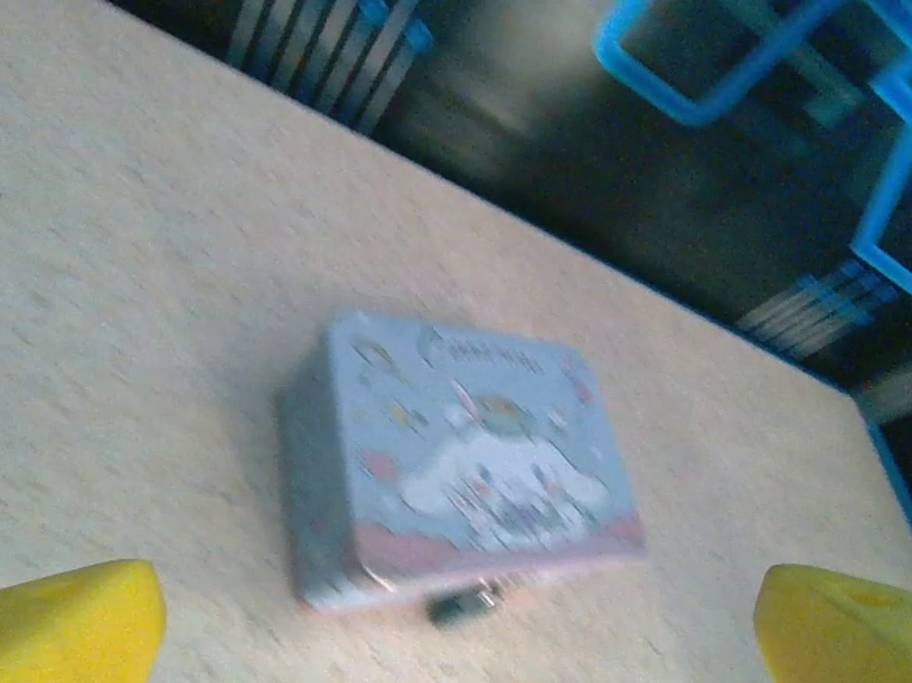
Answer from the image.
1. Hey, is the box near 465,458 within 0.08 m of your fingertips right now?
no
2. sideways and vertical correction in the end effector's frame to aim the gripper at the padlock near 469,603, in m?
0.007 m to the right, then 0.171 m down
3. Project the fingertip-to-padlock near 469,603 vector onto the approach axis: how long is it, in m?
roughly 0.152 m
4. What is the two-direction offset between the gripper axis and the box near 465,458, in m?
0.003 m to the right, then 0.093 m down
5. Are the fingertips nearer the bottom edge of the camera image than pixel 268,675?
no
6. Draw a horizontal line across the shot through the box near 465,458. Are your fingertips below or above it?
below
